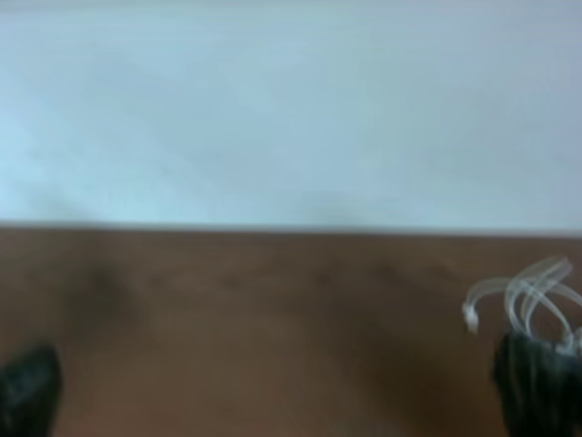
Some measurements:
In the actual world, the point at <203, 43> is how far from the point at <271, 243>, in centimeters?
30.1 cm
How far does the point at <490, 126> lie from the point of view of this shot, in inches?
22.4 in
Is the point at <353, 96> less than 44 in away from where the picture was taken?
Yep
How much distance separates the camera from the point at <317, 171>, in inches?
24.9 in
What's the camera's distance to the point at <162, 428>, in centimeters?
47.1 cm
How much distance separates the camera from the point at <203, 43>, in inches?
20.0 in
